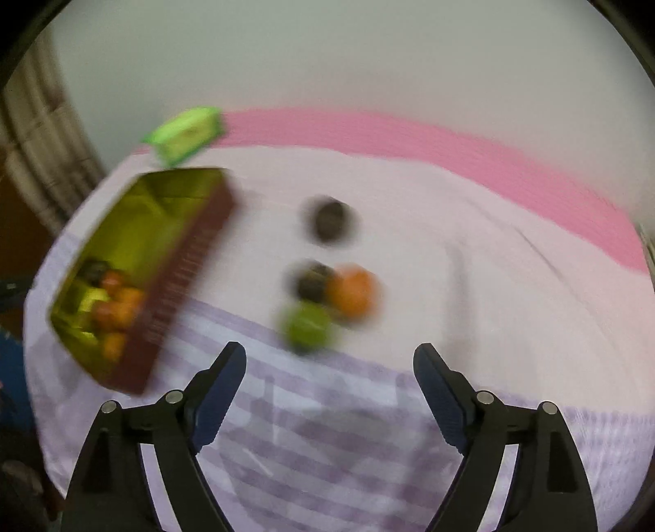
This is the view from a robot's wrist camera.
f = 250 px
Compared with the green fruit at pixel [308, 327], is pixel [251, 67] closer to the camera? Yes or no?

no

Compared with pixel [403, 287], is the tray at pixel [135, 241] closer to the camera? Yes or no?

no

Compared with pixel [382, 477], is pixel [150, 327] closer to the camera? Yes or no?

no

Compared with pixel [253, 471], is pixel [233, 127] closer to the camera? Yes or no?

no

